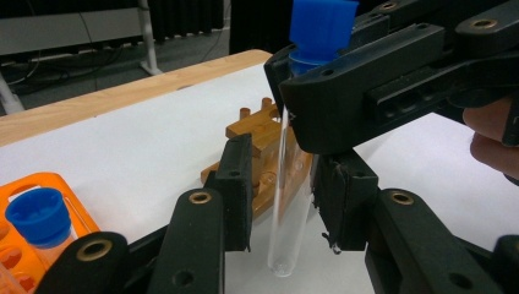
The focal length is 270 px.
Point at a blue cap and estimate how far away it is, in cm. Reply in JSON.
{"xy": [37, 212], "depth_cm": 9.4}
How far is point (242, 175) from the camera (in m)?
0.076
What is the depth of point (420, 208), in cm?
6.3
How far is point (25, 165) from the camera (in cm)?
25.5
